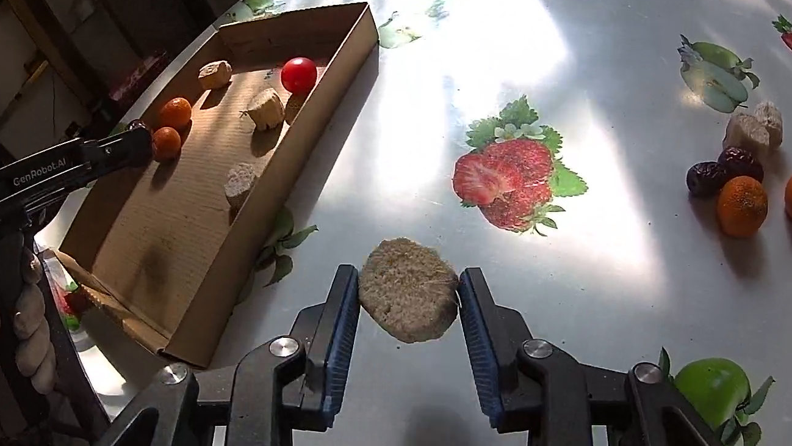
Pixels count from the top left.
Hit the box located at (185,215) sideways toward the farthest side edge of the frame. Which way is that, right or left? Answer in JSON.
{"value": "right"}
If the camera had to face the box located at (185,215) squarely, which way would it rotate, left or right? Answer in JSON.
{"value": "left"}
